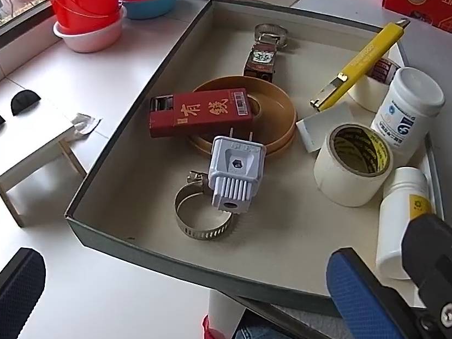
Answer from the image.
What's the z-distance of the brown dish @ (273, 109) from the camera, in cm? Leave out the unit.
24.5

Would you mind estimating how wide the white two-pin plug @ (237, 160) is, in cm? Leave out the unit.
3.0

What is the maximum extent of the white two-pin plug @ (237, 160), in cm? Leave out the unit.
4.3

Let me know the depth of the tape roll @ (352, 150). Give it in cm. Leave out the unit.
21.5

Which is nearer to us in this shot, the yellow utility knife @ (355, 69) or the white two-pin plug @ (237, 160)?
white two-pin plug

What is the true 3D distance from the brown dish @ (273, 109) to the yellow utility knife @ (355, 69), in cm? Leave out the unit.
7.8

